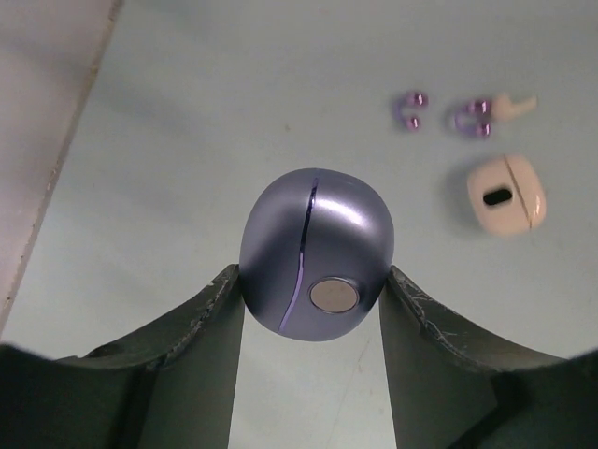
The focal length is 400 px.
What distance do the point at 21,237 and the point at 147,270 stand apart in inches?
7.68

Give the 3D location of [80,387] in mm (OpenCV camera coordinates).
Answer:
(-25, 19, 48)

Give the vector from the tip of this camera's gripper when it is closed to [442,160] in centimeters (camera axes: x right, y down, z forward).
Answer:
(10.4, -6.8, 15.4)

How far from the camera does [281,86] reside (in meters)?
0.36

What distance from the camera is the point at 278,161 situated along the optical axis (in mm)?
361

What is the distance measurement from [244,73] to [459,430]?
368mm

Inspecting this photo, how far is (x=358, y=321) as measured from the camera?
5.27 inches

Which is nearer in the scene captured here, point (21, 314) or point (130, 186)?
point (130, 186)

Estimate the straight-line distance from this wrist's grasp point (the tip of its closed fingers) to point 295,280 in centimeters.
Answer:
2.7

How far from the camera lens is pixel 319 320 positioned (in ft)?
0.44

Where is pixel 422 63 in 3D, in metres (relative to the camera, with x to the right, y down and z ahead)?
(0.098, -0.128, 0.313)

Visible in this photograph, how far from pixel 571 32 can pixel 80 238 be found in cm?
49.5

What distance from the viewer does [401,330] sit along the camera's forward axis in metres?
0.11

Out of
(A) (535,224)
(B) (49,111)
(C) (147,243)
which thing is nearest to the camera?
(A) (535,224)

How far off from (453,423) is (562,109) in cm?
28.2

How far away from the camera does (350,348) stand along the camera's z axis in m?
0.33

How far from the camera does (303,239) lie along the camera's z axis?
11.5 cm

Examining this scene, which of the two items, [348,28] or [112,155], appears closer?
[348,28]

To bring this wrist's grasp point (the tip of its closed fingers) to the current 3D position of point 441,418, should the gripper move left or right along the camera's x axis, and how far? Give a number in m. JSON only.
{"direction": "right", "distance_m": 0.021}

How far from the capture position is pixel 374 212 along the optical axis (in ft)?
0.38

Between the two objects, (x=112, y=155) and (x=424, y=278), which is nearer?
(x=424, y=278)

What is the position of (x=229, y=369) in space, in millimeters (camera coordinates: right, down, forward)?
(-20, 42, 117)

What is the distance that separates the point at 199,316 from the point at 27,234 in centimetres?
49.8

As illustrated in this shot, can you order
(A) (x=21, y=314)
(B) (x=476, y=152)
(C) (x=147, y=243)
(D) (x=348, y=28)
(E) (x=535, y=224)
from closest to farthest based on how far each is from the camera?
1. (E) (x=535, y=224)
2. (B) (x=476, y=152)
3. (D) (x=348, y=28)
4. (C) (x=147, y=243)
5. (A) (x=21, y=314)

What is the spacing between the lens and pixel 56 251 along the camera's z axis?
47.1 cm

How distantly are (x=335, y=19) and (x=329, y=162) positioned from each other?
0.12 meters

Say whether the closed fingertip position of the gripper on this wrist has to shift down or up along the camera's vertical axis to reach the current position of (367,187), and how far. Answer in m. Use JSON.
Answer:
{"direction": "up", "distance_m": 0.030}
